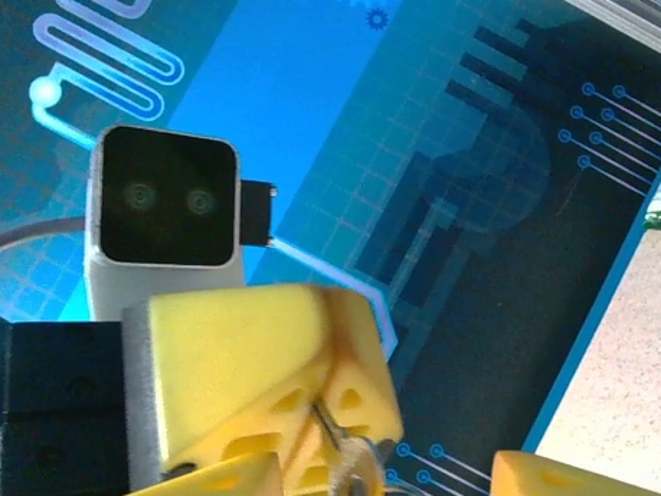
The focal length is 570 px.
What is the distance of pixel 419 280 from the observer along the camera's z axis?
0.736 meters

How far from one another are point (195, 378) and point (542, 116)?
2.458ft

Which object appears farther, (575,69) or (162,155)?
(575,69)

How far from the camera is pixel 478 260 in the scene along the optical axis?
73.6 cm

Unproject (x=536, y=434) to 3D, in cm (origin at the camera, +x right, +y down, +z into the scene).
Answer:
(26.2, 23.8, 68.9)

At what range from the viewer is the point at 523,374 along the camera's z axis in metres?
0.722

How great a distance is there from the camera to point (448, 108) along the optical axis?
757 millimetres

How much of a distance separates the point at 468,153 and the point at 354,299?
67.9 cm

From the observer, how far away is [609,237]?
2.409 feet

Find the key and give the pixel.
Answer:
[357,467]

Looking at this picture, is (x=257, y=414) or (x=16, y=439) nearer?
(x=257, y=414)

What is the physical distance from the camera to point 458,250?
0.738m

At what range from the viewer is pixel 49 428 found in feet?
0.460

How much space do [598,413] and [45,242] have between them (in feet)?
2.276

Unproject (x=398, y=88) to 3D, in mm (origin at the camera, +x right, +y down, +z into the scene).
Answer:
(92, -214, 762)

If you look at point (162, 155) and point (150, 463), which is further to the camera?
point (162, 155)

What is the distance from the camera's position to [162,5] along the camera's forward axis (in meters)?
0.787
